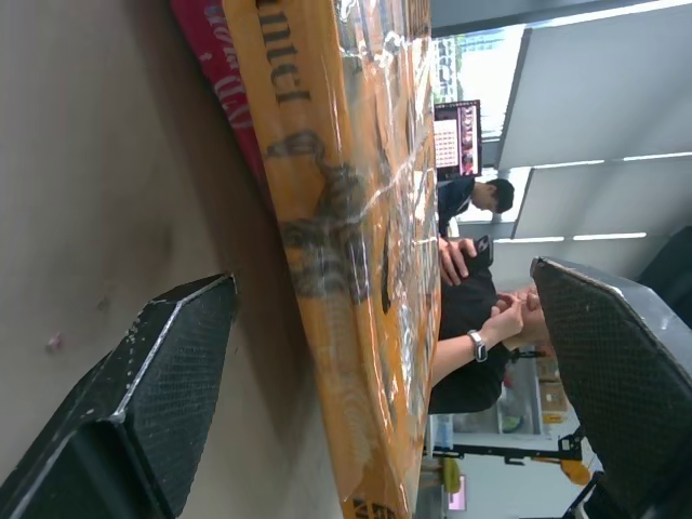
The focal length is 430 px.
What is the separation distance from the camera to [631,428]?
6.5 centimetres

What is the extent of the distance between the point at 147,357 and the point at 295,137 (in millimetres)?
47

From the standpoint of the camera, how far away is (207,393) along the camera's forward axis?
8.1 cm

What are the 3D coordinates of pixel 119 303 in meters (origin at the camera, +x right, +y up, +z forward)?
(-0.044, -0.008, 0.081)

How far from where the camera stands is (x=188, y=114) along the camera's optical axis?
0.108 m

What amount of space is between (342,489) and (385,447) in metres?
0.023

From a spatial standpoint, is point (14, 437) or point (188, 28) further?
point (188, 28)

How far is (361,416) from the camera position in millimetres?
109

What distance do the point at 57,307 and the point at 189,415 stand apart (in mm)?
28

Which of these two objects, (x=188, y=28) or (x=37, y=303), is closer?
(x=37, y=303)

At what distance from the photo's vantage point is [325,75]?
0.077 metres

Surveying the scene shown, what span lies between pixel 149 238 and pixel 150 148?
20 mm

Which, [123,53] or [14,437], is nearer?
[14,437]

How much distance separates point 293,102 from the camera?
79 mm

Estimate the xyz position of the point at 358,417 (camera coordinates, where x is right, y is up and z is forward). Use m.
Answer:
(0.003, -0.040, 0.109)

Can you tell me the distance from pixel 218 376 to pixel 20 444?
0.111 ft

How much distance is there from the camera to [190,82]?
10.9cm

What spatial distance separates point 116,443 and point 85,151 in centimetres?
5.2

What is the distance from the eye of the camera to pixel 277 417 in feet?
0.486

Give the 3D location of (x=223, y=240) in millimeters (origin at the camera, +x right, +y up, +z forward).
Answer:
(-35, 6, 119)

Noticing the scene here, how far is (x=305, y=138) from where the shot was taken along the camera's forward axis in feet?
0.267
